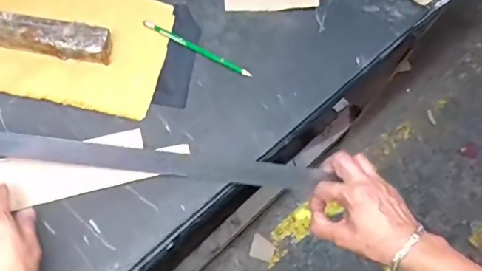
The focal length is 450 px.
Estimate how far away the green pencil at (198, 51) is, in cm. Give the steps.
Opposite edges: (143, 21), (252, 77)
True size across the line of sight ≈ 16.3 cm
Apparent size = sqrt((252 - 143)^2 + (77 - 21)^2) = 123 px
Distance = focal length * true size / apparent size = 450 * 16.3 / 123 = 59.6 cm
